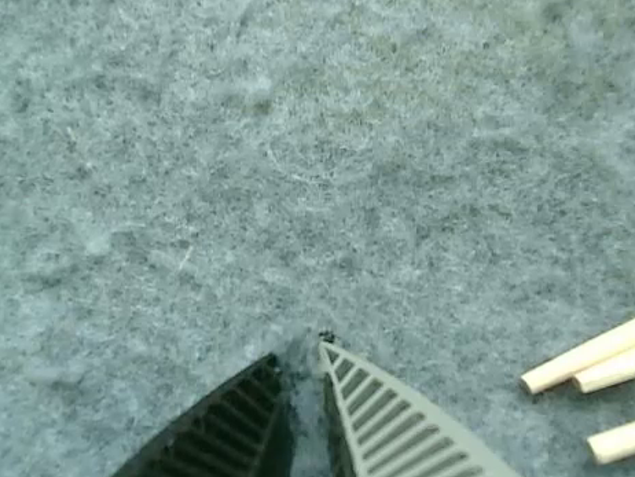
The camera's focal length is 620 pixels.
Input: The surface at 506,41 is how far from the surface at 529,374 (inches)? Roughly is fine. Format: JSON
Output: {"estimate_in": 3}
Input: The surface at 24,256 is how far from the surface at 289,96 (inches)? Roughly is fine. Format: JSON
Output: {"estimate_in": 3}
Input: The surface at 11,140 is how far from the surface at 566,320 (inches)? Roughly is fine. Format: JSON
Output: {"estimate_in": 5}
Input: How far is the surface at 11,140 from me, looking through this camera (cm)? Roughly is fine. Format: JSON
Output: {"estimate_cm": 14}
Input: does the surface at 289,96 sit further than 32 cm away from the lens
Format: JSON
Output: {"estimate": false}
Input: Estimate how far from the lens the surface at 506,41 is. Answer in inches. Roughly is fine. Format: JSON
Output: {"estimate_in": 5}
